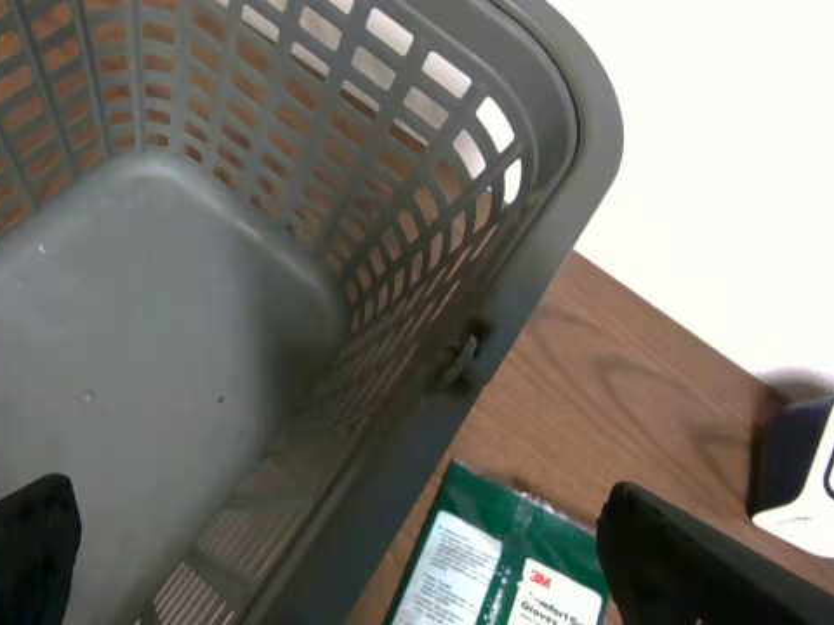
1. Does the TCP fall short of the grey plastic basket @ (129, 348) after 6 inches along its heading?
Yep.
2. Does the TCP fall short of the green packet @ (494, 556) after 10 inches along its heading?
Nope.
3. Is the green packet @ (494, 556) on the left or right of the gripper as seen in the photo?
Right!
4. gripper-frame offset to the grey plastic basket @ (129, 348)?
It's 14.9 centimetres to the left, 12.4 centimetres down and 27.3 centimetres forward in the gripper's frame.
